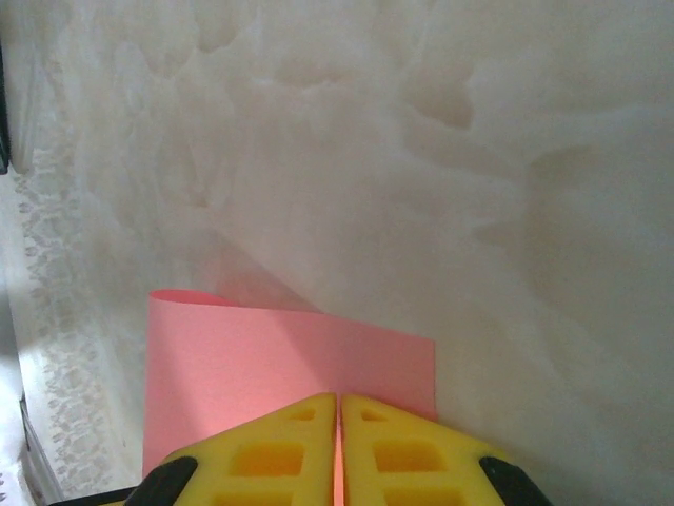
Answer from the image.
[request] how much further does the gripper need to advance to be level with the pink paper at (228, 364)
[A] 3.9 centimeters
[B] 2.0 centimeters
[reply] B
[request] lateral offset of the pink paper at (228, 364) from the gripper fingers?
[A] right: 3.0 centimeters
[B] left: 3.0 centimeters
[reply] B
